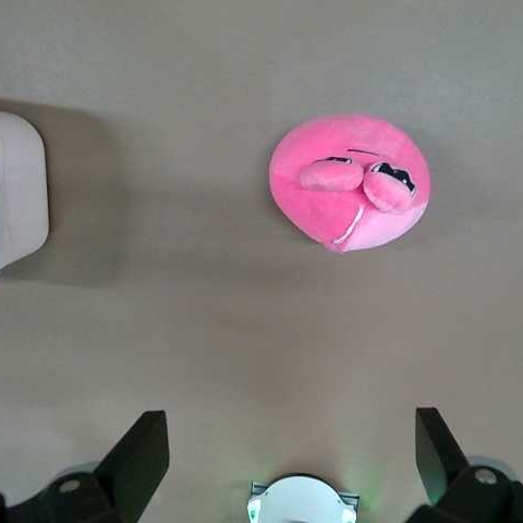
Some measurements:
Quick one: depth of the plush toy at 350,180 in m? -> approx. 0.396 metres
Work out how far left or right the plush toy at 350,180 is from the claw. I need it in m. -> right 0.042 metres
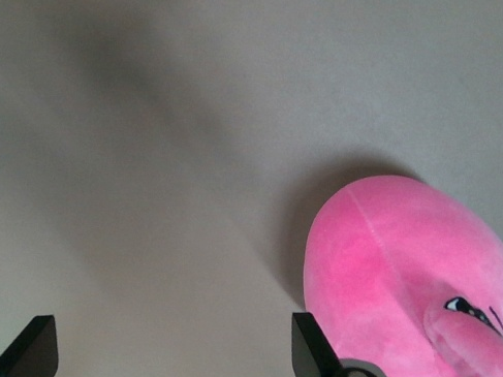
Quick one: depth of the plush toy at 415,291 in m? -> approx. 0.242 metres
Work out how far left or right the plush toy at 415,291 is from the claw. I need it in m. -> right 0.142 metres
